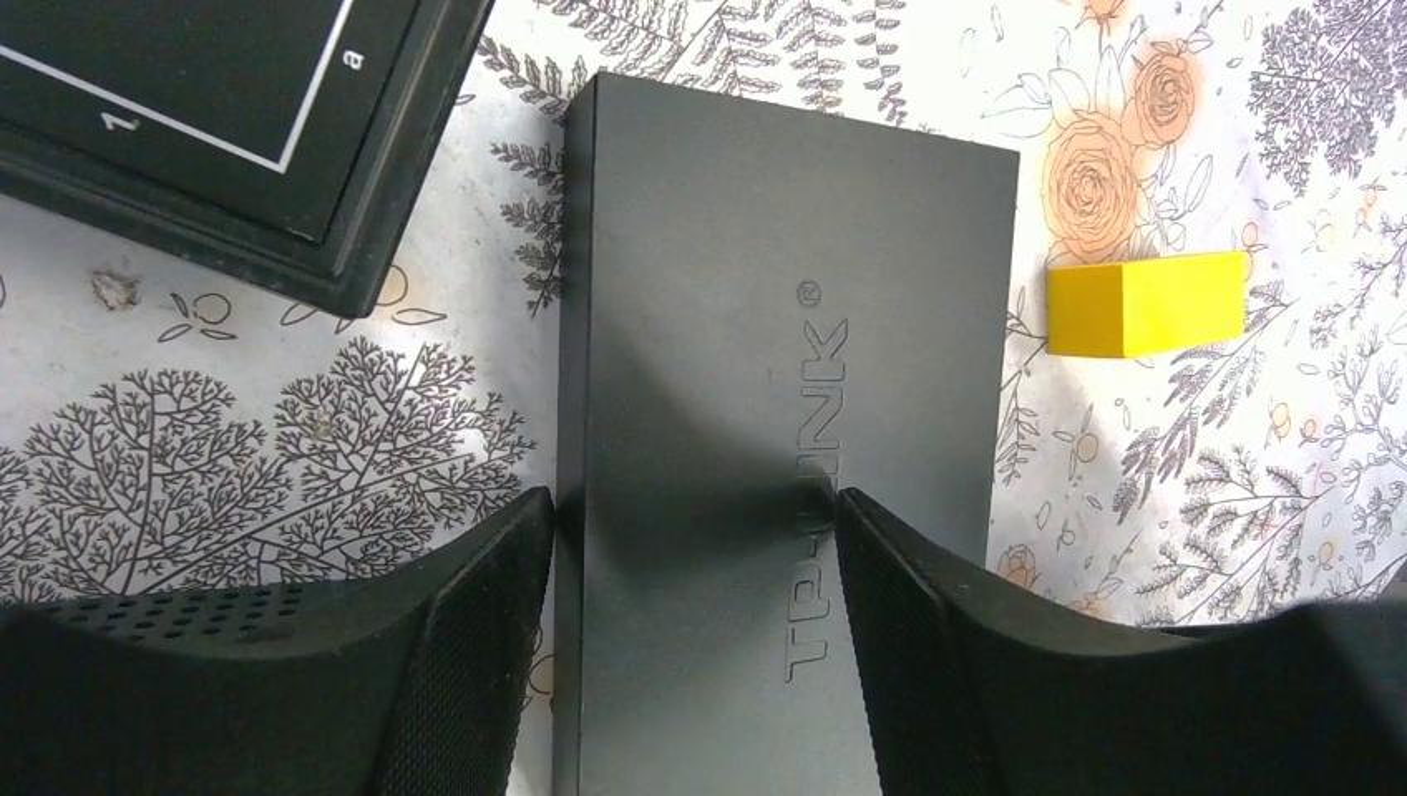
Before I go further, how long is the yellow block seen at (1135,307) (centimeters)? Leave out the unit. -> 5
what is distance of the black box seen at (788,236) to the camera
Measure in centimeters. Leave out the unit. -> 14
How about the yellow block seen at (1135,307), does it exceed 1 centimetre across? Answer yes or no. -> yes
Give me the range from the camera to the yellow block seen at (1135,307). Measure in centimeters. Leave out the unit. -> 18
